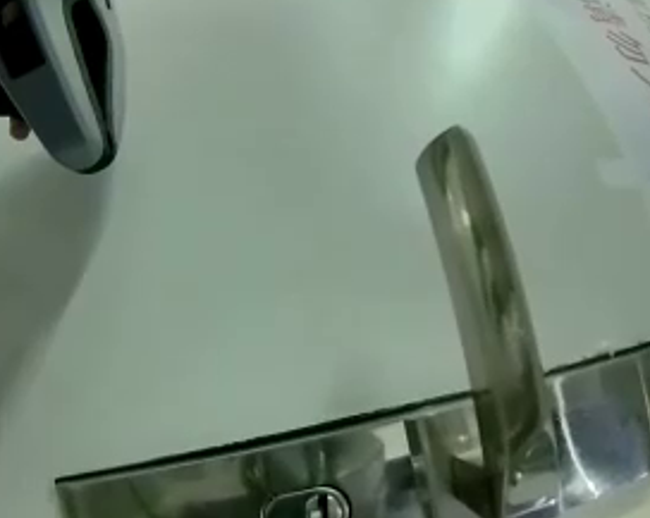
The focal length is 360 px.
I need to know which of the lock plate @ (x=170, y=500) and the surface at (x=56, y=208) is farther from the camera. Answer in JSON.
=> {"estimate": "surface at (x=56, y=208)"}
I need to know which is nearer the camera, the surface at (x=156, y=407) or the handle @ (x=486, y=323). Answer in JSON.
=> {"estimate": "handle @ (x=486, y=323)"}
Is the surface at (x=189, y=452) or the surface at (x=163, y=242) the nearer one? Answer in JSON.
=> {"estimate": "surface at (x=189, y=452)"}
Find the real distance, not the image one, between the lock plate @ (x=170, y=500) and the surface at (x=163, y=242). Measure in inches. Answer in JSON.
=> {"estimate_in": 5.1}
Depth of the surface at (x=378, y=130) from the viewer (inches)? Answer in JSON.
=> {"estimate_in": 8.3}
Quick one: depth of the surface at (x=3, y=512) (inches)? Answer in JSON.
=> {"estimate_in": 5.0}
